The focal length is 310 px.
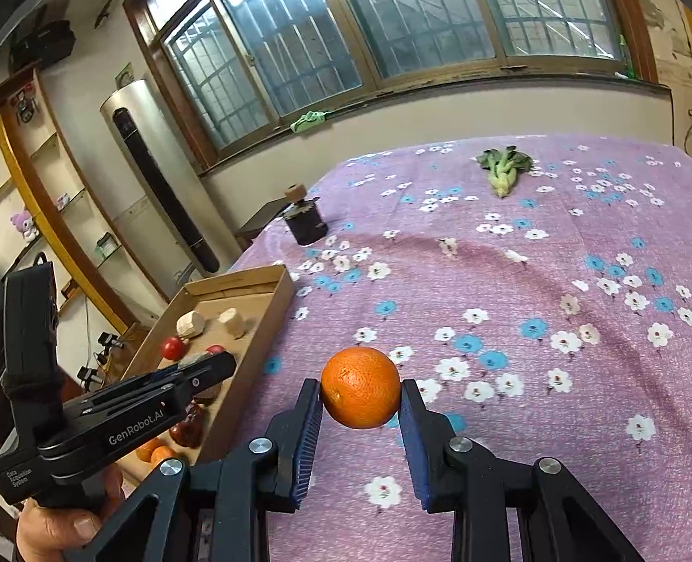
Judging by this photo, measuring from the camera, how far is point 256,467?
0.210 ft

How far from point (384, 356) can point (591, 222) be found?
12.92 inches

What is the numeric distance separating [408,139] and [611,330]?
1320mm

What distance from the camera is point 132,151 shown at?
1.411m

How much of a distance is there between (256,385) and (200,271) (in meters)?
1.975

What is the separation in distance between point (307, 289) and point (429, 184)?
11.25 inches

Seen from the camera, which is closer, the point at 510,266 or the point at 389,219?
the point at 510,266

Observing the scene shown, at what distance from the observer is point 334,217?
0.523m

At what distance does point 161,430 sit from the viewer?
111mm

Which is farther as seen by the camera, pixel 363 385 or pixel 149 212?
pixel 149 212

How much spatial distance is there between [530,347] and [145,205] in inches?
90.78

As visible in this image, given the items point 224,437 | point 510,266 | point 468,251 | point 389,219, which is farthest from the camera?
point 389,219

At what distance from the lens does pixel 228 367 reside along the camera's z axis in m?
0.191

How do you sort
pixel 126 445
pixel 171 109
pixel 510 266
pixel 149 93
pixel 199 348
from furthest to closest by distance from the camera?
1. pixel 171 109
2. pixel 149 93
3. pixel 199 348
4. pixel 510 266
5. pixel 126 445

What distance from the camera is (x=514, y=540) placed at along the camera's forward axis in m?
0.101

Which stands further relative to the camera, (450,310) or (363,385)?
(450,310)

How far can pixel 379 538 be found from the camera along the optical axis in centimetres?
13.5

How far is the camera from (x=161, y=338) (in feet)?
1.252

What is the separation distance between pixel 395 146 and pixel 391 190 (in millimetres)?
939

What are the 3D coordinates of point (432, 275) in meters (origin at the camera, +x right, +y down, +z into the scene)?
(0.089, -0.006, 0.305)

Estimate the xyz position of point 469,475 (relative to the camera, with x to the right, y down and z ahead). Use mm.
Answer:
(29, 46, 57)

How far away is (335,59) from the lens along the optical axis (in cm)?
131.9

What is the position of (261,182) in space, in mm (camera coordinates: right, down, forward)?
(-531, -631, 1810)
